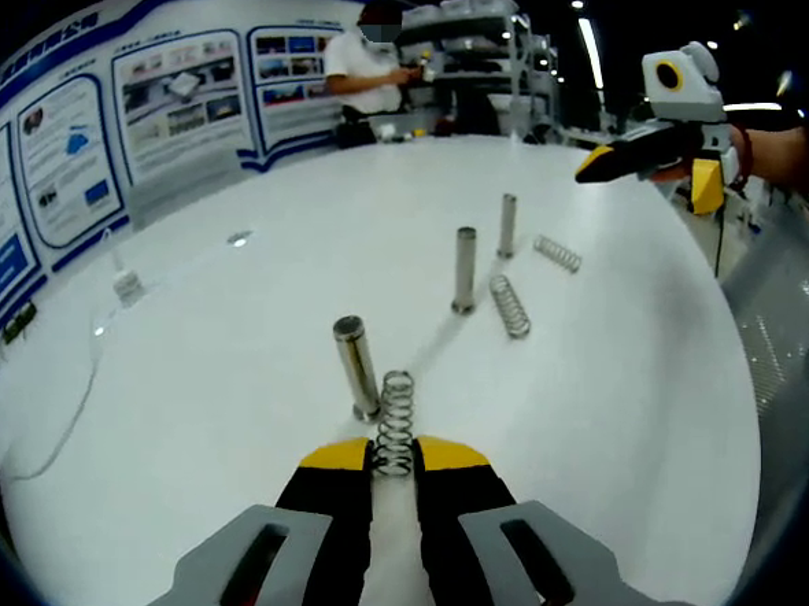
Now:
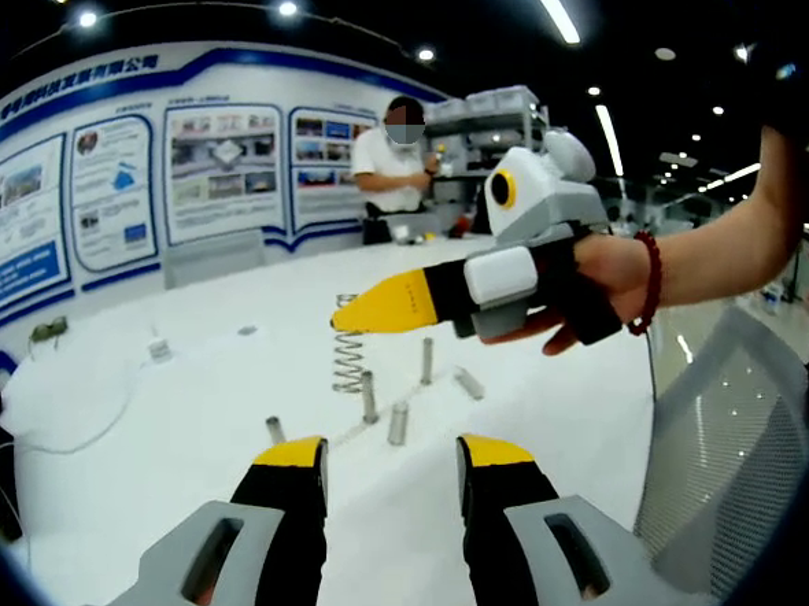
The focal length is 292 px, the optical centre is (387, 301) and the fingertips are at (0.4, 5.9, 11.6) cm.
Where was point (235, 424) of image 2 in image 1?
[238, 346]
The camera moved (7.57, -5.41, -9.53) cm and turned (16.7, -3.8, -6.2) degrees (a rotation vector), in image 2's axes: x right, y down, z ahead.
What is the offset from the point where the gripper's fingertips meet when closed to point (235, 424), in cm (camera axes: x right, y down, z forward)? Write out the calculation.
Same point in image 1: (238, 346)
Lens distortion: too large to triangulate
Depth by eye ≈ 26.3 cm
Right of the camera ≈ -16.3 cm
Down from the camera ≈ 13.2 cm
From the fingertips = (right, down, depth) − fingertips = (-16.3, 13.2, 26.3) − (0.4, 5.9, 11.6) = (-16.7, 7.3, 14.7) cm
Is that point where the fingertips would close? no
